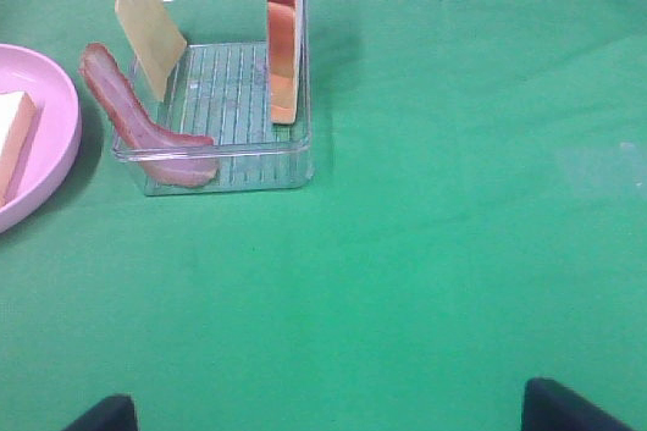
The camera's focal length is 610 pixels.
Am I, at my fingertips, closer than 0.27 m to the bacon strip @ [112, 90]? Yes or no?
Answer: no
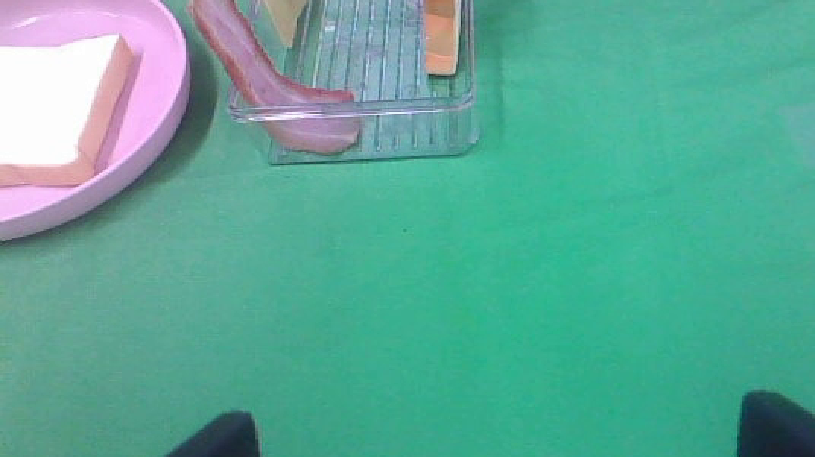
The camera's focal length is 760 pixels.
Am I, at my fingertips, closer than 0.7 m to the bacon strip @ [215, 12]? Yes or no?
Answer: yes
